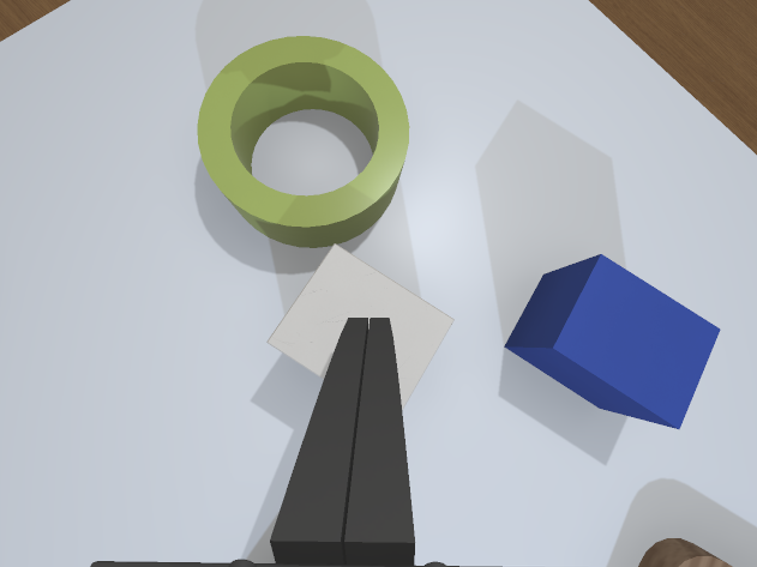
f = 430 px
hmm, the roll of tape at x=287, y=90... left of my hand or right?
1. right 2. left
2
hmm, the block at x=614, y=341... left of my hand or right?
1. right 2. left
1
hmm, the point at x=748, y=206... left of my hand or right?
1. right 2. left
1
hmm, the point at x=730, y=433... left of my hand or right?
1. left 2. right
2
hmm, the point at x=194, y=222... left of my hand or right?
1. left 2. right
1
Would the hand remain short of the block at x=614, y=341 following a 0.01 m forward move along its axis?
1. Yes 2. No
1
